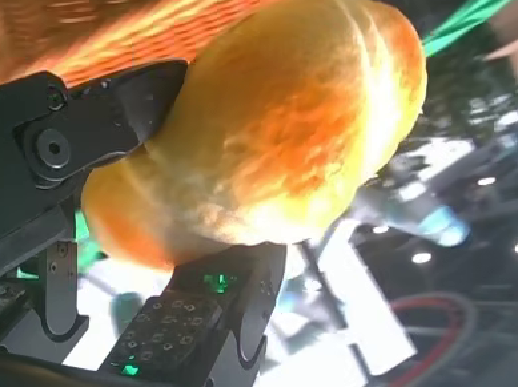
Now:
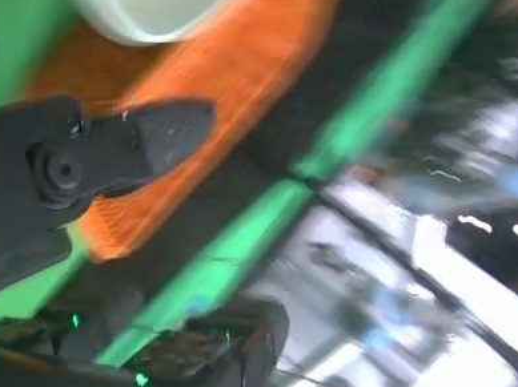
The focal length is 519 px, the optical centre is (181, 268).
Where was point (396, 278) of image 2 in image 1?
[300, 270]
